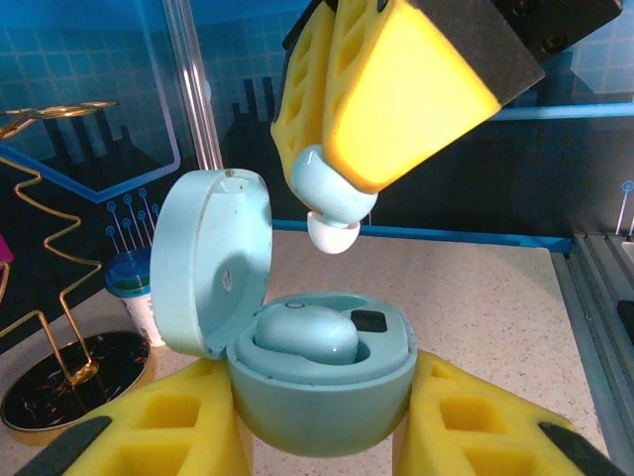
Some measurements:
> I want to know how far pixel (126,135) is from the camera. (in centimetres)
Roughly 68.9 cm.
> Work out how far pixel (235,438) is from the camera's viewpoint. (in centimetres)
Estimated at 6.8 cm.
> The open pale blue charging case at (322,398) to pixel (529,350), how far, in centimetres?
approx 44.7 cm
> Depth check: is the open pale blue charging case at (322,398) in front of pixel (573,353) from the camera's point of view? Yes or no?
yes
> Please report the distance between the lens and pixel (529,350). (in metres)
It's roughly 0.428 m from the lens.
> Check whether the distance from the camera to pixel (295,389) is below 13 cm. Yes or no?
yes
